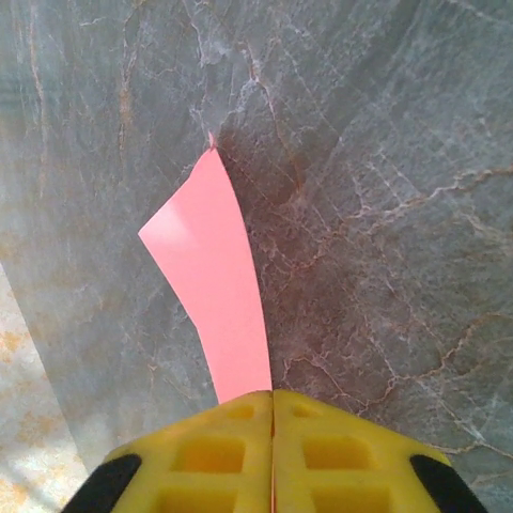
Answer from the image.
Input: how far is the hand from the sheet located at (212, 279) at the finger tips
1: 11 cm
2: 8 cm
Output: 2: 8 cm
